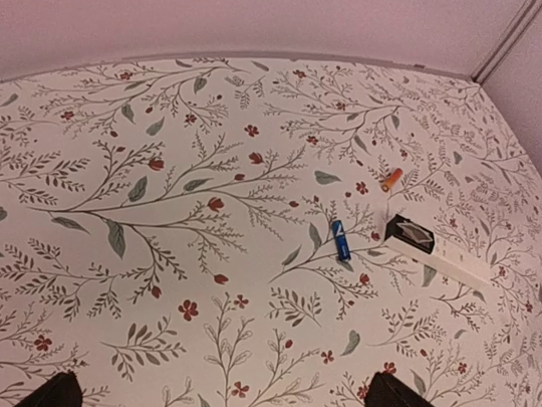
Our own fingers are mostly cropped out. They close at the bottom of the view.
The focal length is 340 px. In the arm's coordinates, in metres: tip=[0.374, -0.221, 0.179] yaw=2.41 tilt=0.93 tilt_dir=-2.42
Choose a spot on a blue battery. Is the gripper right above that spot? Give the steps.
Blue battery: at (338, 229)
Spot straight below the gripper: (187, 391)
Offset right in the picture: about 0.143 m
Offset up in the picture: about 0.151 m
Picture right, in the arm's axes = (cos(yaw), sin(yaw)) = (cos(2.41), sin(2.41)) = (-0.744, 0.668)
Picture up, in the arm's axes = (-sin(yaw), cos(yaw)) = (-0.668, -0.744)
Move = offset right * picture right + offset up * picture up = 0.143 * (-0.744, 0.668) + 0.151 * (-0.668, -0.744) = (-0.207, -0.017) m
New position = tip + move = (0.374, -0.221) + (-0.207, -0.017) = (0.167, -0.238) m
Length of the move = sqrt((-0.207)^2 + (-0.017)^2) = 0.208 m
Lined up (within 0.02 m)? 0.208 >= 0.02, so no
